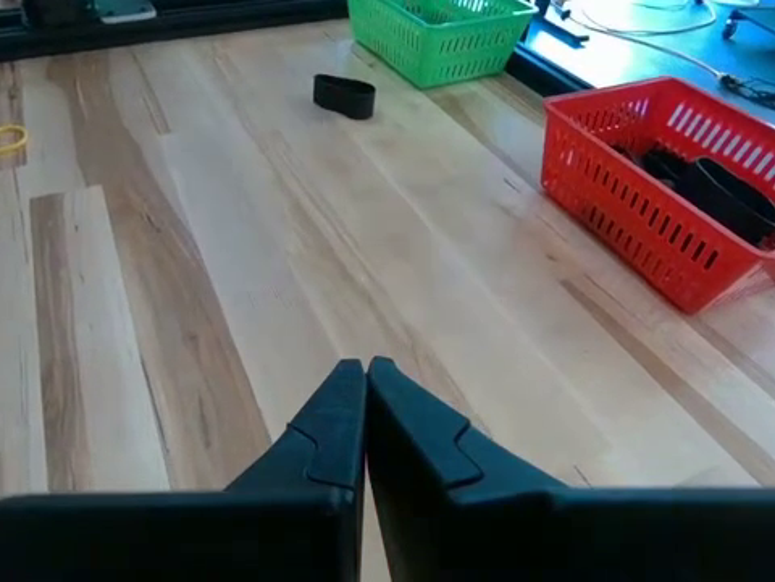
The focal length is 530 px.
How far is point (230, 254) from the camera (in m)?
0.30
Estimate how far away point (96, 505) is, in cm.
3.4
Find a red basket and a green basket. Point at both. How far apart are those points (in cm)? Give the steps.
Red basket: pixel (688, 256), depth ~ 25.9 cm
Green basket: pixel (444, 41), depth ~ 41.0 cm
Gap in the image plane ~ 19.8 cm
Depth gap = 41.0 - 25.9 = 15.1 cm
Distance = sqrt(gap in the image plane**2 + depth gap**2) = sqrt(19.8**2 + 15.1**2) = 24.9 cm
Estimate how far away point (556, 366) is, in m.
0.25
